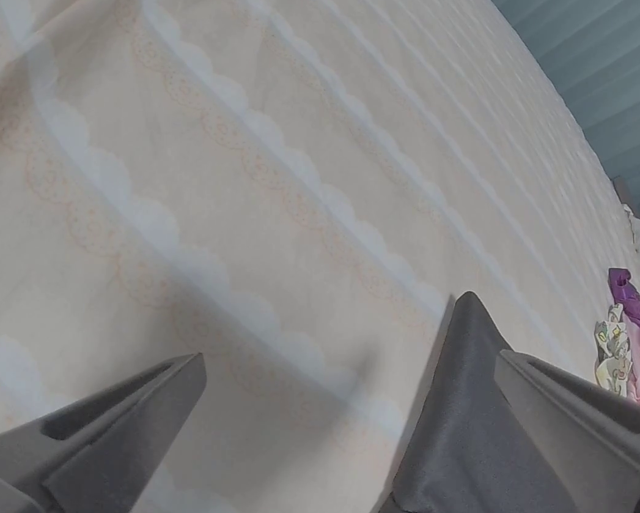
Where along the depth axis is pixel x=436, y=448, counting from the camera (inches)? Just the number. 6.0
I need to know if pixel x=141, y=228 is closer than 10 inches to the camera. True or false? true
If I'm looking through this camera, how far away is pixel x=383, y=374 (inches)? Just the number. 6.5
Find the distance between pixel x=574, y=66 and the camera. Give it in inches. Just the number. 36.7
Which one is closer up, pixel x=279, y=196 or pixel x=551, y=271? pixel x=279, y=196
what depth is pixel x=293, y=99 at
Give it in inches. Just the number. 6.9
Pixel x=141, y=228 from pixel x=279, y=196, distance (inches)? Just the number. 2.6
